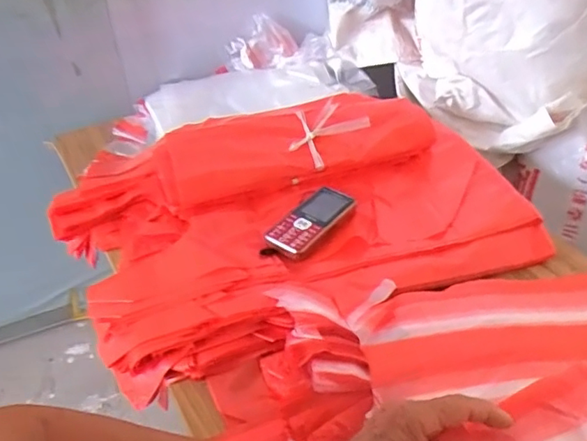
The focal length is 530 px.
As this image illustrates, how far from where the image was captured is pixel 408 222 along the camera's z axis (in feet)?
2.123

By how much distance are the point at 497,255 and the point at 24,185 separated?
87.4cm

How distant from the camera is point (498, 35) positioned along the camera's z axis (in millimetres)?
762

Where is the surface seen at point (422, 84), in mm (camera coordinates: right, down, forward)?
(219, -230, 909)

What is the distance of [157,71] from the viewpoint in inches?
42.30

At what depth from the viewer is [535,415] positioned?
0.382 metres

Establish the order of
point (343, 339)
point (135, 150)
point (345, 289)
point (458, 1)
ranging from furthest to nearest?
1. point (135, 150)
2. point (458, 1)
3. point (345, 289)
4. point (343, 339)

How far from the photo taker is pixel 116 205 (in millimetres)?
697

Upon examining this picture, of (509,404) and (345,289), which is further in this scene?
(345,289)

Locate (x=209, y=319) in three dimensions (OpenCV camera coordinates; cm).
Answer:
(-8.2, 9.7, 52.1)

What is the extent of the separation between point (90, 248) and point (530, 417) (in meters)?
0.546

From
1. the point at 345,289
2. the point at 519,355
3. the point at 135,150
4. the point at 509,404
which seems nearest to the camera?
the point at 509,404

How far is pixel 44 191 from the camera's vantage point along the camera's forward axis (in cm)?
105.0

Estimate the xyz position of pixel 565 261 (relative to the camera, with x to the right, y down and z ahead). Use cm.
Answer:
(31.5, 4.7, 61.9)

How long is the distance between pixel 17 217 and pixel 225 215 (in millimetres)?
629

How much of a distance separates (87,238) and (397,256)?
392mm

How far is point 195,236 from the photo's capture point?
2.034 ft

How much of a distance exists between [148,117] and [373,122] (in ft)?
1.256

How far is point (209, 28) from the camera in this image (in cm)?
94.8

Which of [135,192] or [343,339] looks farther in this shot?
[135,192]

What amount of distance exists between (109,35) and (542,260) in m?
0.726

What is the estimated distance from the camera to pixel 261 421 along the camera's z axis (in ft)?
1.577

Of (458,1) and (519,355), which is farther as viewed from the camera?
(458,1)
